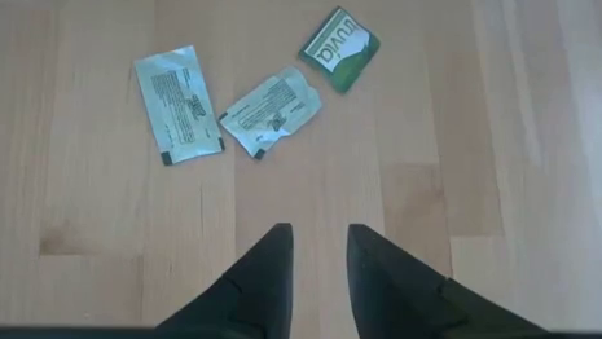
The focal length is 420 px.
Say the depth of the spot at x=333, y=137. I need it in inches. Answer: 10.4 inches.
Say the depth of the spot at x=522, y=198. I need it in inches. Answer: 12.2 inches.
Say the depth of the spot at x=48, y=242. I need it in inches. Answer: 7.6 inches.
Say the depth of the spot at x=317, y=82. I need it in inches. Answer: 10.6 inches.
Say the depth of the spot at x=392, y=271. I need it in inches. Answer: 3.0 inches.
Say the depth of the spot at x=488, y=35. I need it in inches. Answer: 13.2 inches.
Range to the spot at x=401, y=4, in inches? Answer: 12.3 inches.
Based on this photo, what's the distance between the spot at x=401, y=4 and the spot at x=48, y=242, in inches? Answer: 10.8 inches.
